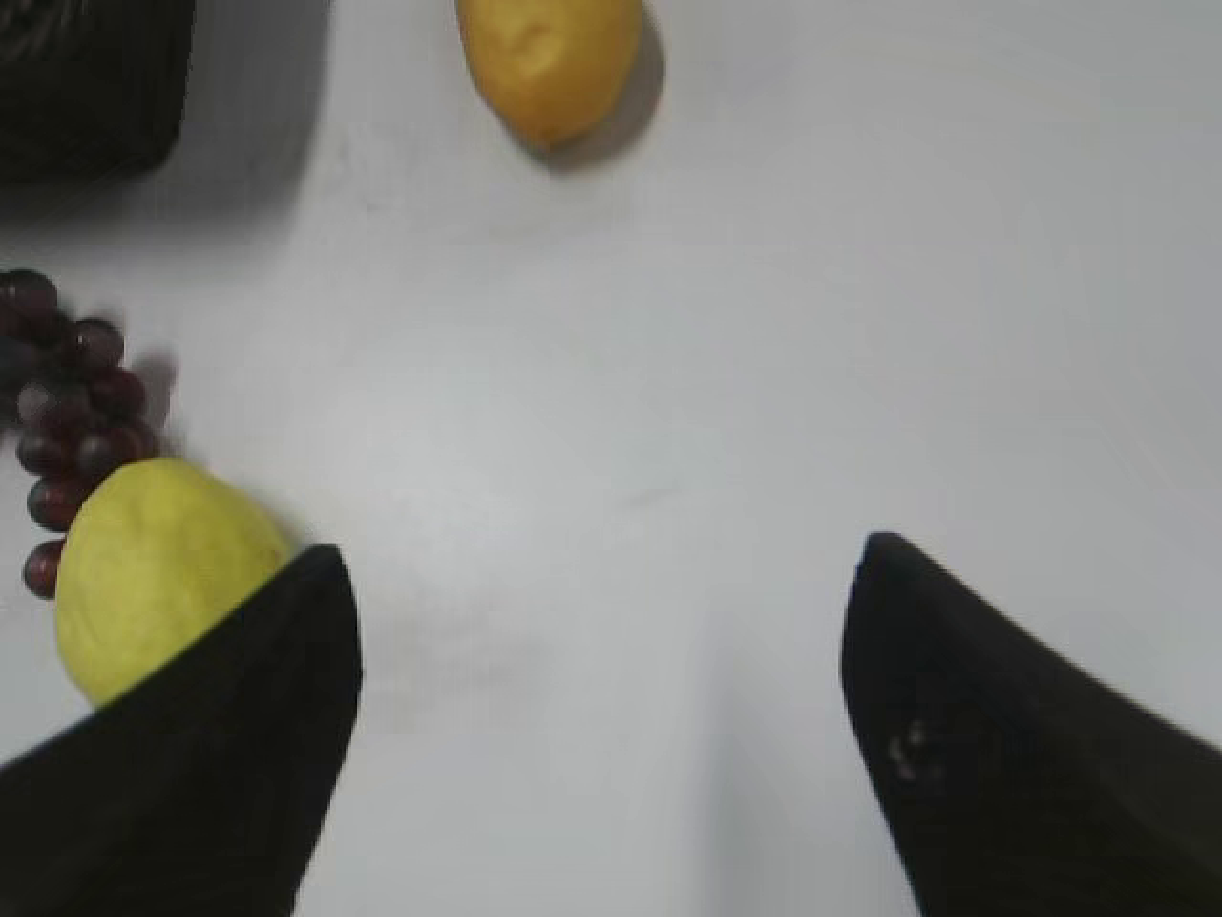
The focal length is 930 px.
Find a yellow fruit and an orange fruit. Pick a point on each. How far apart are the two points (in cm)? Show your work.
Yellow fruit: at (155, 575), depth ≈ 25.1 cm
Orange fruit: at (548, 63), depth ≈ 30.4 cm
Gap in the image plane ≈ 18.6 cm
Depth gap = 30.4 − 25.1 = 5.3 cm
Total distance = √(gap in the image plane² + depth gap²) = √(18.6² + 5.3²) = 19.3 cm
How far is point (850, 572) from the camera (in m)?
0.28
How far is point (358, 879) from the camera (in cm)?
27.9
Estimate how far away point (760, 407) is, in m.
0.30
